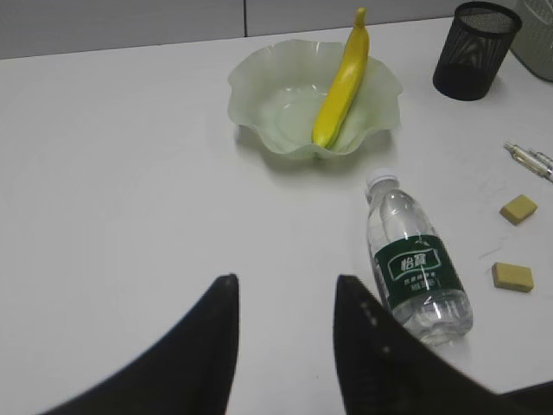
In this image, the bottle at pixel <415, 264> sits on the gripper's right.
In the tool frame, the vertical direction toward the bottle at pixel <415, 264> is down.
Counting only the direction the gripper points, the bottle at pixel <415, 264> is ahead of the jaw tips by 218 mm.
